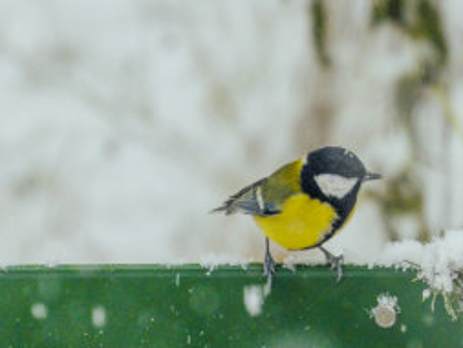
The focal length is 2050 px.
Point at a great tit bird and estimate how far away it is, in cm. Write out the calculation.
Location: (304, 202)
Edges: (260, 228), (365, 167)
Apparent size = √((365 - 260)² + (228 - 167)²) = 121 px
Real size ≈ 8.0 cm
Distance = focal length · real size / apparent size = 2050 · 8.0 / 121 = 135.5 cm
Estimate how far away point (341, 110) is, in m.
1.676
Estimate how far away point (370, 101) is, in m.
1.673
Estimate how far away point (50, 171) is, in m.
1.753
